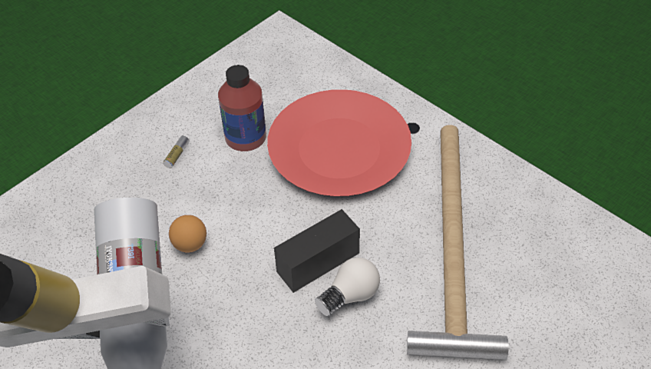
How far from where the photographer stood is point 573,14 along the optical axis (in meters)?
2.312

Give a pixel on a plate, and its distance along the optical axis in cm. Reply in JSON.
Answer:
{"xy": [339, 142], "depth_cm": 113.7}

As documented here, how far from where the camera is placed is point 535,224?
1048mm

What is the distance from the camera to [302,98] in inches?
46.10

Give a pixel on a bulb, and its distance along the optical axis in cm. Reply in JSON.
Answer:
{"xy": [350, 285], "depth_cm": 94.6}

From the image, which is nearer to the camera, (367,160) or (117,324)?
(117,324)

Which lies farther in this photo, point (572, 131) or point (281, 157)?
point (572, 131)

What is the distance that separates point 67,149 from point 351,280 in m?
1.274

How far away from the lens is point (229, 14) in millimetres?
2338

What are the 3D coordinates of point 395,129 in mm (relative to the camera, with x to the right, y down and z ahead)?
(96, -75, 1137)

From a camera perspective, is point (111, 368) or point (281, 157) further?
point (281, 157)

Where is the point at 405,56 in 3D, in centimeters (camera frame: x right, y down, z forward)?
(21.4, -34.1, 221.3)

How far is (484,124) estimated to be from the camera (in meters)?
2.049

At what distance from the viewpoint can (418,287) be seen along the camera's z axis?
0.991 meters

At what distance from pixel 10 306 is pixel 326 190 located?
1.812 feet

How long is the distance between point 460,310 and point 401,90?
0.387 metres

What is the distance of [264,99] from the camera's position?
1199 mm

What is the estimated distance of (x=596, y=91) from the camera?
211.8 centimetres

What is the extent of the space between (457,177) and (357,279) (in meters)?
0.218
